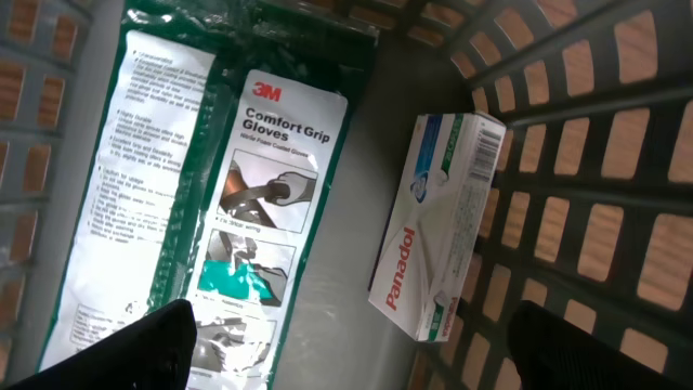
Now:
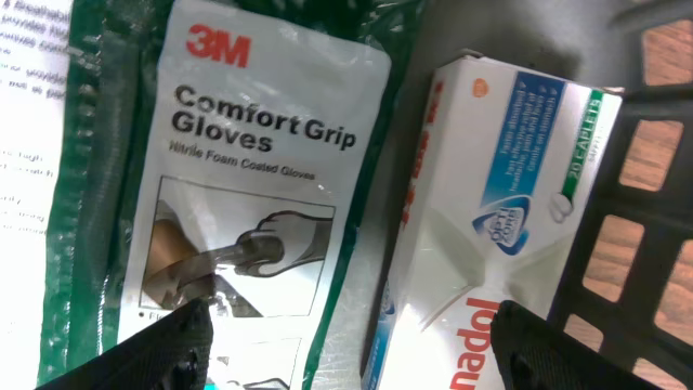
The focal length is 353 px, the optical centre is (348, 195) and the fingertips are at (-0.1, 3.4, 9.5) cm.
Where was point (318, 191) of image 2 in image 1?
[309, 163]
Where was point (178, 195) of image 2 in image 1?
[241, 158]
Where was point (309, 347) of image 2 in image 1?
[300, 253]
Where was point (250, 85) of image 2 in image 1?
[280, 109]
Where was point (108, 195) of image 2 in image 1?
[210, 156]
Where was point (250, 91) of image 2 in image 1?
[279, 112]
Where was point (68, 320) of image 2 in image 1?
[182, 218]
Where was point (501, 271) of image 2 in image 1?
[416, 212]
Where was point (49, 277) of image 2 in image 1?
[177, 194]
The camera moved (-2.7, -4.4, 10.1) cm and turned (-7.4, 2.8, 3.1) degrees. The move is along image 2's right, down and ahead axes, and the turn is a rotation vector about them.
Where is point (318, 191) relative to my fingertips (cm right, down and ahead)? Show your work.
Same point in image 1: (309, 163)
Lens distortion: small
Corrected for the turn = (309, 163) rotated by (7.4, -2.8, -3.1) degrees = (287, 119)
Disparity in y = 119 - 191 = -72 px
Pixels from centre = 119 - 195 = -76 px
Depth = (focal length * move down - pixels from centre * move ahead) / disparity = (353 * (-4.4) - (-76) * 10.1) / (-72) = (-1553.2 - (-767.6)) / (-72) = -785.6 / (-72) = 10.9 cm
Right of the camera = (x - centre x) * depth / focal length = (318 - 348) * 10.9 / 353 = -0.9 cm
Down from the camera = (y - centre y) * depth / focal length = (191 - 195) * 10.9 / 353 = -0.1 cm
From the fingertips = (right, down, depth) - fingertips = (-0.9, -0.1, 10.9) - (-0.1, 3.4, 9.5) = (-0.8, -3.5, 1.4) cm
Is that point where the fingertips would close? no
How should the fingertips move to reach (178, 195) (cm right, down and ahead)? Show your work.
Same point in image 1: (241, 158)
Lens distortion: small
Corrected for the turn = (241, 158) rotated by (7.4, -2.8, -3.1) degrees = (216, 117)
Disparity in y = 117 - 195 = -78 px
Pixels from centre = 117 - 195 = -78 px
Depth = (focal length * move down - pixels from centre * move ahead) / disparity = (353 * (-4.4) - (-78) * 10.1) / (-78) = (-1553.2 - (-787.8)) / (-78) = -765.4 / (-78) = 9.8 cm
Right of the camera = (x - centre x) * depth / focal length = (178 - 348) * 9.8 / 353 = -4.7 cm
Down from the camera = (y - centre y) * depth / focal length = (195 - 195) * 9.8 / 353 = 0.0 cm
From the fingertips = (right, down, depth) - fingertips = (-4.7, 0.0, 9.8) - (-0.1, 3.4, 9.5) = (-4.6, -3.4, 0.3) cm
Is that point where the fingertips would close? no
